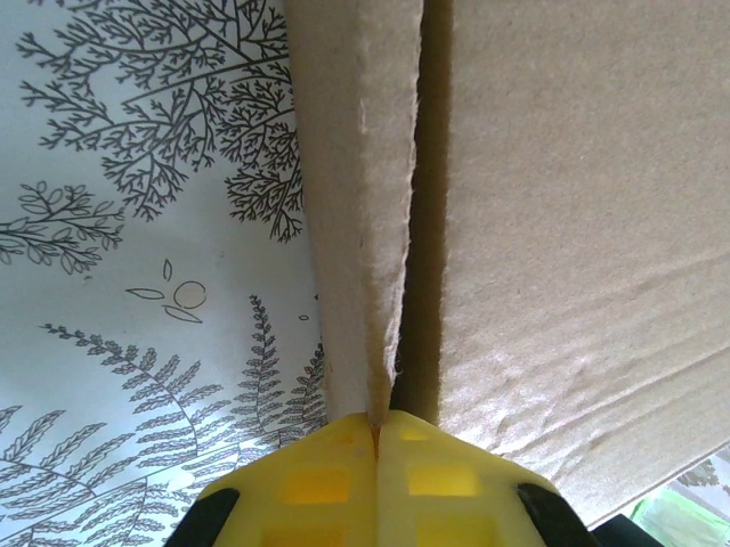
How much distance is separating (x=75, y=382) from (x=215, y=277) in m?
0.037

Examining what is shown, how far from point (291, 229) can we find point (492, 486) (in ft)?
0.246

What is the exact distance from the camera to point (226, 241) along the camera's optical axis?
104mm

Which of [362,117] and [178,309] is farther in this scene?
[178,309]

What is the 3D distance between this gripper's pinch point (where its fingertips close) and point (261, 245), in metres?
0.053

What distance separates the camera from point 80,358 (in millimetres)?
94

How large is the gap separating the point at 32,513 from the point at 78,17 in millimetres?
106

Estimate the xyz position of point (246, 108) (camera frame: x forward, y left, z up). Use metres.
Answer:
(0.095, 0.026, 0.035)

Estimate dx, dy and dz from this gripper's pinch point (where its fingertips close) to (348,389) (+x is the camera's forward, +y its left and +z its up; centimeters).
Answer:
(1.8, 0.7, 0.6)

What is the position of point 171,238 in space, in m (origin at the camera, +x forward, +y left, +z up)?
(0.096, 0.043, 0.008)

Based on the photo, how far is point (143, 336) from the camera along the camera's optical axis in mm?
101

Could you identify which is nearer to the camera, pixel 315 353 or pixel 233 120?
pixel 233 120

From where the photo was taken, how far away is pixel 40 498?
0.332 ft

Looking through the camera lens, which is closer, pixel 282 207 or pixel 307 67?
pixel 307 67

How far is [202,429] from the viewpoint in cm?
12.1

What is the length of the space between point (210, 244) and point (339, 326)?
0.118ft

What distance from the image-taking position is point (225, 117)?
0.093 m

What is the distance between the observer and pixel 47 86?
0.074 m

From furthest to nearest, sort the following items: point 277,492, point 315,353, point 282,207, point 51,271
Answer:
point 315,353 > point 282,207 > point 51,271 > point 277,492

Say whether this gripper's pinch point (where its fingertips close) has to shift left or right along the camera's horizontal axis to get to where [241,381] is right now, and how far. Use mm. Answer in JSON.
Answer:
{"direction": "left", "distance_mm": 37}

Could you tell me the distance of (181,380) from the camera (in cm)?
11.1

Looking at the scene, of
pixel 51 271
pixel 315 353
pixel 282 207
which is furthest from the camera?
pixel 315 353

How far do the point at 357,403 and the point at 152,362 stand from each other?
50 millimetres

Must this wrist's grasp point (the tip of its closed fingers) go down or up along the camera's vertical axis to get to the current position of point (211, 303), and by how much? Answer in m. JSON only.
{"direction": "up", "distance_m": 0.027}

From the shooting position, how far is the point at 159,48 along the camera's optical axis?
3.19 inches

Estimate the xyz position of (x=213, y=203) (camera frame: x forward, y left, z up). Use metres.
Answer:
(0.099, 0.034, 0.016)
